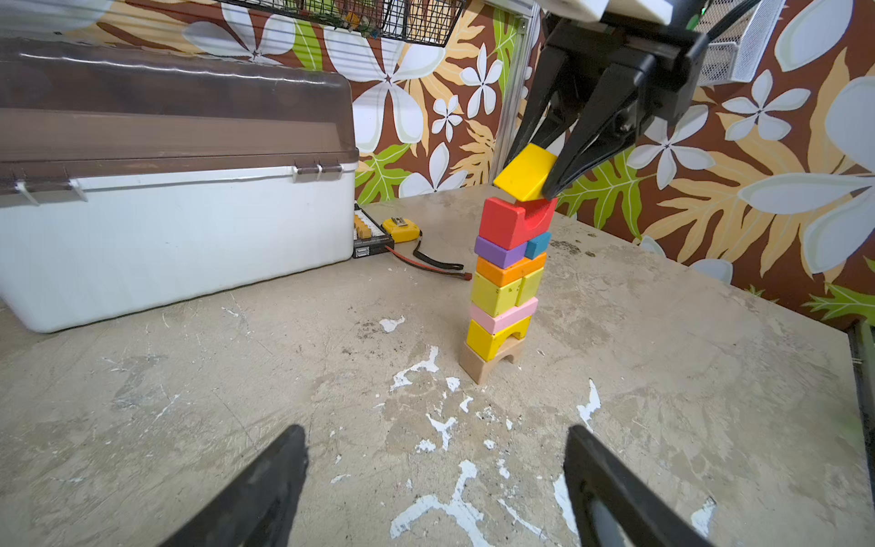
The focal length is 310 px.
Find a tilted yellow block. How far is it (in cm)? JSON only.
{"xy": [523, 172], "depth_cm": 22.0}
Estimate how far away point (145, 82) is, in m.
0.248
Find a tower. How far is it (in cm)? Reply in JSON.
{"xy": [501, 293], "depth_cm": 24.6}
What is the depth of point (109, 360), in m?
0.269
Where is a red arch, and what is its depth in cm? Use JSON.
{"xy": [514, 222], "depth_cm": 21.8}
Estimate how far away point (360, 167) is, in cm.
64.1
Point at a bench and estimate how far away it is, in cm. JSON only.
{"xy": [237, 379], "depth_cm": 26.8}
